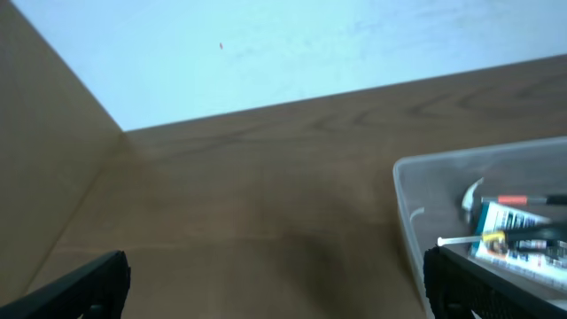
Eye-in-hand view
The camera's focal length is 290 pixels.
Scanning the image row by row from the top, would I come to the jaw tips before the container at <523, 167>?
no
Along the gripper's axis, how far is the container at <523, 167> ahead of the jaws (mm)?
280
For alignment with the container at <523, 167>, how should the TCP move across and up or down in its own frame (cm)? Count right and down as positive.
+32.9, +11.1
